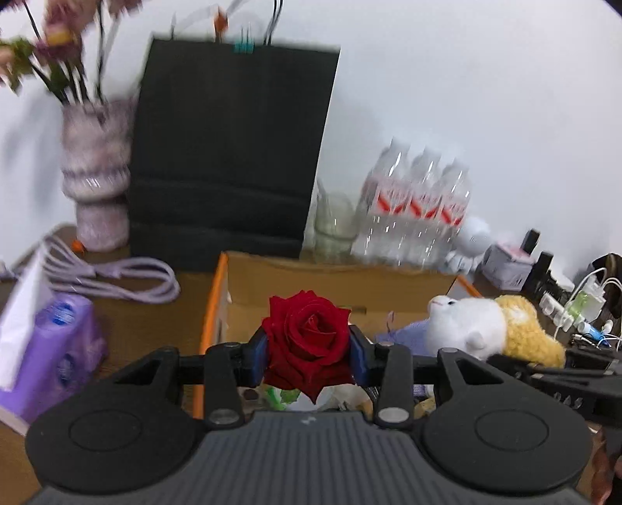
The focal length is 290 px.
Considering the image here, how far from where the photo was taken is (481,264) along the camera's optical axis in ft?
1.97

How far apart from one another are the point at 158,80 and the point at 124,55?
17.6cm

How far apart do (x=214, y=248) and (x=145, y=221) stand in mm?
109

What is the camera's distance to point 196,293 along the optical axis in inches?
14.14

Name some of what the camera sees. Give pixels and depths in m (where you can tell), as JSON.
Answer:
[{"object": "purple tissue pack", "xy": [46, 349]}, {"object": "open orange cardboard box", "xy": [212, 310], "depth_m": 0.234}, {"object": "black paper bag", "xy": [233, 147], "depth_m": 0.336}]

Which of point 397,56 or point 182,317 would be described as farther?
point 397,56

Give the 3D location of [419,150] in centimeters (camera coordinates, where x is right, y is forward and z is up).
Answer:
(19.5, 46.3, 19.5)

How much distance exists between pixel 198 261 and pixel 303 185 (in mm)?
182

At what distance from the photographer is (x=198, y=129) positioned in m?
0.32

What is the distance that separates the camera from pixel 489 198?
1.703 ft

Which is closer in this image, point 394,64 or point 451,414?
point 451,414

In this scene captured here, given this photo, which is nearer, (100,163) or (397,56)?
(100,163)

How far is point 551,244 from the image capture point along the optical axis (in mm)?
593

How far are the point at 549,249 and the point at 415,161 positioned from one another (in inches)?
20.28

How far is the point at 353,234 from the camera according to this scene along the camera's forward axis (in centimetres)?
48.8

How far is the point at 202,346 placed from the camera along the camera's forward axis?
19.6 centimetres

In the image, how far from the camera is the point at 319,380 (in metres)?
0.12

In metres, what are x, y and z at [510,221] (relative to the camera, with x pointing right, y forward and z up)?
(0.464, 0.551, 0.090)
